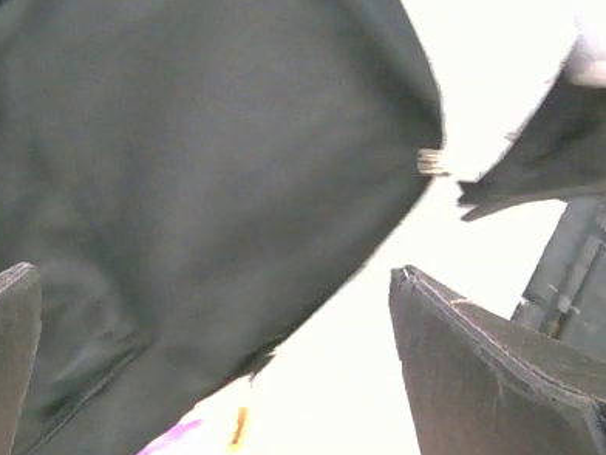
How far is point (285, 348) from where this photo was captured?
0.386 metres

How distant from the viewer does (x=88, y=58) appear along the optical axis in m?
0.349

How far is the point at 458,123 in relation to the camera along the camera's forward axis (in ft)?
1.356

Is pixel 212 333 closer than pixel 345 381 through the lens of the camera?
Yes

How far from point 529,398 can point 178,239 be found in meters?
0.273

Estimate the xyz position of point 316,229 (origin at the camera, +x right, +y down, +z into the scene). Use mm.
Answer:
(7, 1, 349)

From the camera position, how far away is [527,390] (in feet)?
0.270

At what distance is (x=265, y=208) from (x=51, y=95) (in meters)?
0.144

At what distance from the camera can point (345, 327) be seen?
0.393m

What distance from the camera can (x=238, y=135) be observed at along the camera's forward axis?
348mm

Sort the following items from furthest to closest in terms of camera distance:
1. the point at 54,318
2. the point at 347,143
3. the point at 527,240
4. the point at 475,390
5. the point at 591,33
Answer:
the point at 527,240
the point at 347,143
the point at 54,318
the point at 591,33
the point at 475,390

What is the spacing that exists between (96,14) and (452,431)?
33.0cm

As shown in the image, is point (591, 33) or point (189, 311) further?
point (189, 311)

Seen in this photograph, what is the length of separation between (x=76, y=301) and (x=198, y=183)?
9.3 cm

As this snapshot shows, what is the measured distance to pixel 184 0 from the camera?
14.21 inches

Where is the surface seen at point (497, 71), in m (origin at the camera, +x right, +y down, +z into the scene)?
(0.131, -0.105, 0.420)

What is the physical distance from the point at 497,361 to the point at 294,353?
30.3cm

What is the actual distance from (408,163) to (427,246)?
0.224 feet

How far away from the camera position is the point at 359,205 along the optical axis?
0.353 meters

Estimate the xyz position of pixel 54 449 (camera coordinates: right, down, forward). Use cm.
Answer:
(-13.8, 12.4, 32.8)

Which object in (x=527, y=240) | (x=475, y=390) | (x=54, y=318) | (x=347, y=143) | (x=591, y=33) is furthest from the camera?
(x=527, y=240)

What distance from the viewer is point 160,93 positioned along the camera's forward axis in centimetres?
35.0

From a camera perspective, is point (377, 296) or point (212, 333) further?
point (377, 296)
